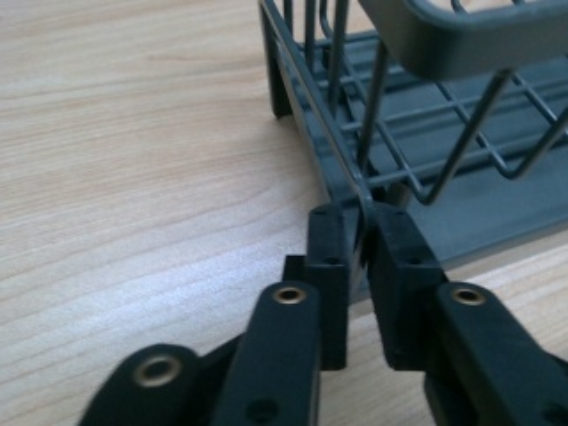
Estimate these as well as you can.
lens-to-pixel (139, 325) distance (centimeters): 13
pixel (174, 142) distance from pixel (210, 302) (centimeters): 7
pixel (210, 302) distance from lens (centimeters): 13
